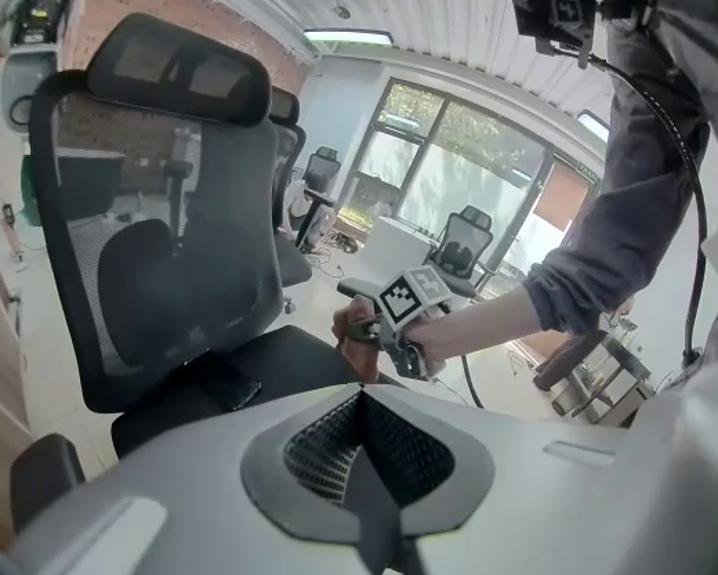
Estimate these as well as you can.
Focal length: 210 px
In camera coordinates, pixel (512, 239) has a depth of 260 cm.
Relative to the camera, pixel (205, 167) sits at a depth of 32 cm.
Relative to the camera, pixel (309, 104) sits at a depth of 275 cm.
